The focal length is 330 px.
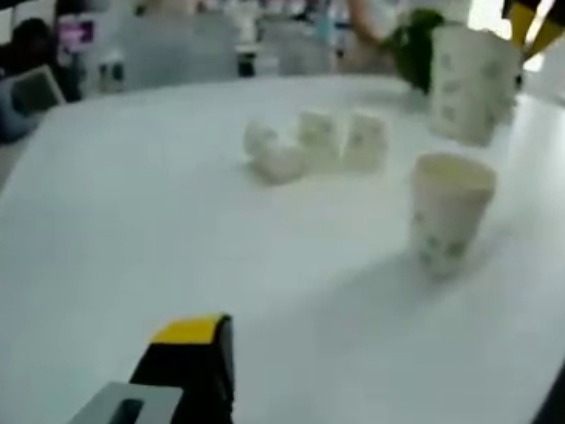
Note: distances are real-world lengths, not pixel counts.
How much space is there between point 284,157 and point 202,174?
0.409ft

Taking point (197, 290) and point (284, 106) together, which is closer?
point (197, 290)

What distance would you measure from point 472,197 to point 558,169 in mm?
491

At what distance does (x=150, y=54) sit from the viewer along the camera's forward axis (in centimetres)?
99.2

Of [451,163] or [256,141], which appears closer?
[451,163]

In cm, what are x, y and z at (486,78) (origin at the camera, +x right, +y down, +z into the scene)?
(13.2, -9.0, 17.6)

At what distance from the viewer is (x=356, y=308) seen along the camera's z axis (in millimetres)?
241

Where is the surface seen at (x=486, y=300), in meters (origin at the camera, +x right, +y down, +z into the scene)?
(0.163, 0.080, 0.230)

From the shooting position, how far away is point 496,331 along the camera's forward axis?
20.0cm

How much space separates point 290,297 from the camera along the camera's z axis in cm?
25.5

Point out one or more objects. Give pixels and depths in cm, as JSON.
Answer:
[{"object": "standing cup", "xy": [451, 209], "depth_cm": 22.0}, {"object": "table", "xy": [147, 246], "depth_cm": 31.0}]

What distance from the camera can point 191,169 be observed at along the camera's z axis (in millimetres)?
462

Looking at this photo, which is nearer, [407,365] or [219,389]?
[219,389]

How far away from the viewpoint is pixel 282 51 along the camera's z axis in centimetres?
257.5

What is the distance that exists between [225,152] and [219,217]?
0.622ft

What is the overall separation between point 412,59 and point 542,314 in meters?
0.777

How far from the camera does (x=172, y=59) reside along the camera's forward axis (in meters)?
1.037

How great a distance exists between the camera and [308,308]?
0.244 m
